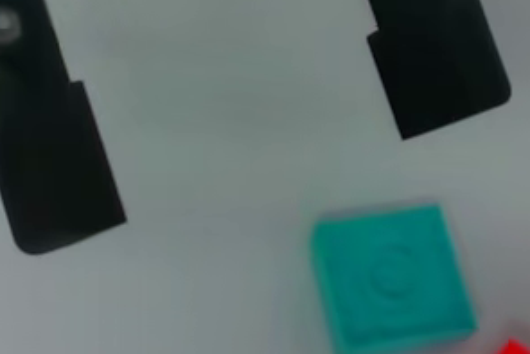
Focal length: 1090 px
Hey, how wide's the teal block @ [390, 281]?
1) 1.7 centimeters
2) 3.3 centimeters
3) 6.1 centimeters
2
